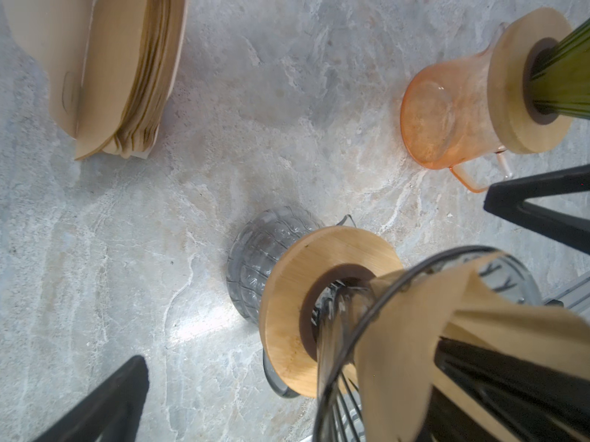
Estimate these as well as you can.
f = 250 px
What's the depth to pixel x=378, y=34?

27.4 cm

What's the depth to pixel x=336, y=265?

14.7 cm

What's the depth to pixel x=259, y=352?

25.2 cm

